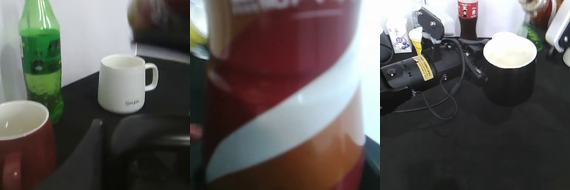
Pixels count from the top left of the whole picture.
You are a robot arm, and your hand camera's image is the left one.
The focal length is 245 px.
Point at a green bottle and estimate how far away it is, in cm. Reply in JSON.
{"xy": [40, 44], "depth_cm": 36.2}
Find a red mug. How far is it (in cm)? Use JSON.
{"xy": [13, 142], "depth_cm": 24.7}
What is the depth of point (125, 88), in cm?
44.9
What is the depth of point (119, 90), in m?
0.45
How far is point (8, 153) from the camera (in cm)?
24.6
